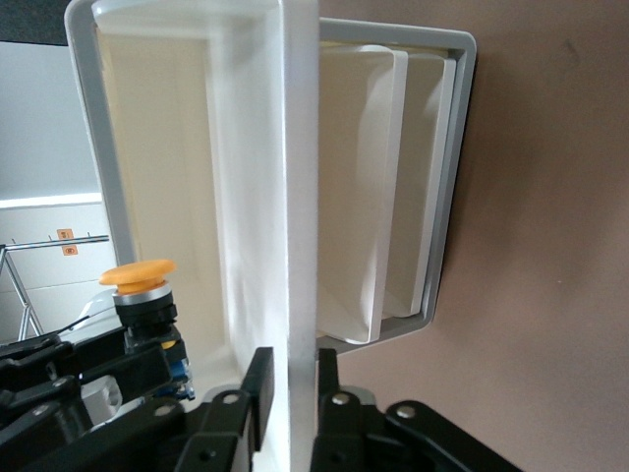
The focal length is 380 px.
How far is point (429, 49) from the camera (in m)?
0.299
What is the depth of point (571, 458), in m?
0.287
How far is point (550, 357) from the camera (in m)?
0.292
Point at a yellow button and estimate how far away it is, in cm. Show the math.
Position in the image: (136, 277)
Edge pixels: (135, 262), (140, 292)
Span in pixels = √((140 − 135)² + (292 − 262)²) = 30 px
True span ≈ 1.8 cm
Distance from the camera = focal length × true span ÷ span in pixels = 380 × 1.8 ÷ 30 = 22.8 cm
